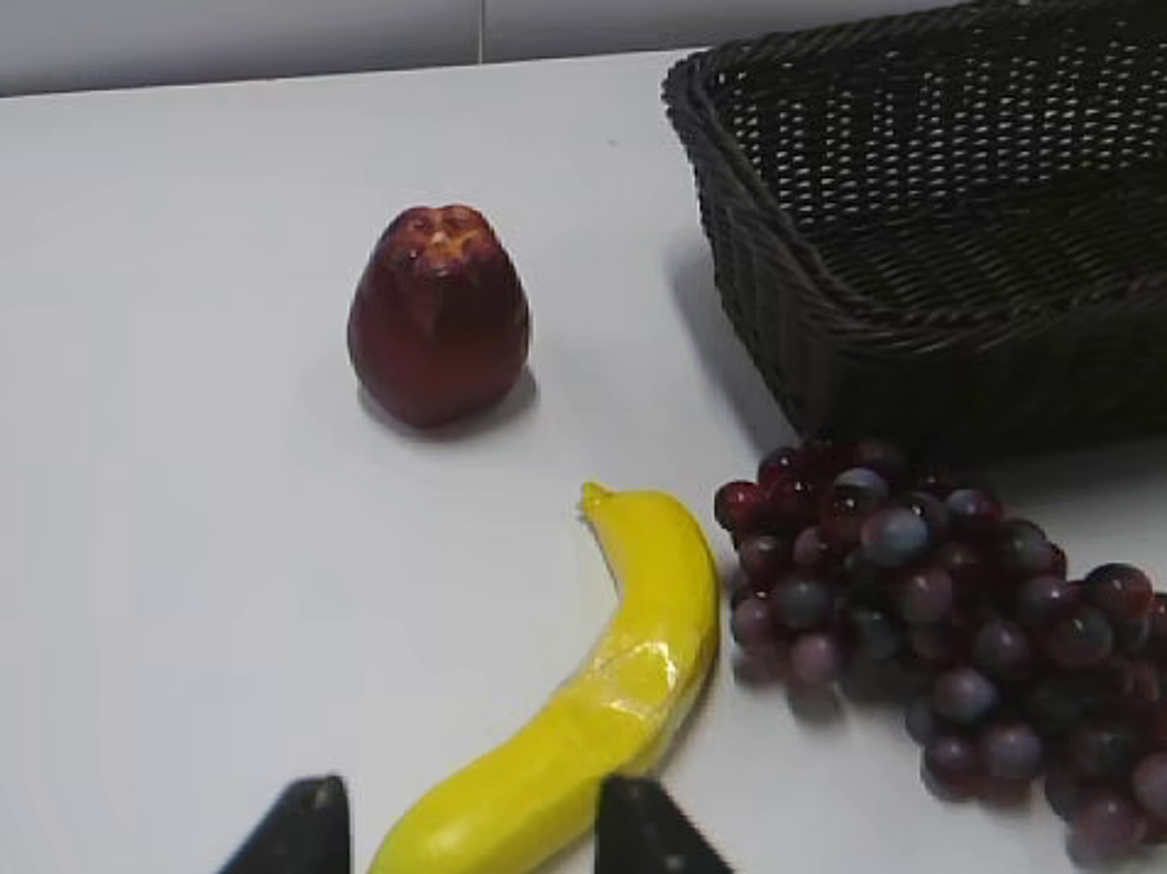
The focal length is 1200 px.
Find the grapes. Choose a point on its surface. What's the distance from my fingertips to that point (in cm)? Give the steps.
Where the fingertips would meet: pixel (472, 869), depth ≈ 12.0 cm
Grapes: pixel (970, 630), depth ≈ 36.3 cm
Ahead = object depth - fingertip depth = 36.3 - 12.0 = 24.3 cm
Right of the fingertips ≈ 15.4 cm
Down from the fingertips ≈ -0.7 cm
Distance = √(ahead² + right² + down²) = √(24.3² + 15.4² + (-0.7)²) = 28.8 cm
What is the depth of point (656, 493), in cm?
44.4
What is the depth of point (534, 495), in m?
0.468
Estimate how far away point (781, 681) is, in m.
0.409
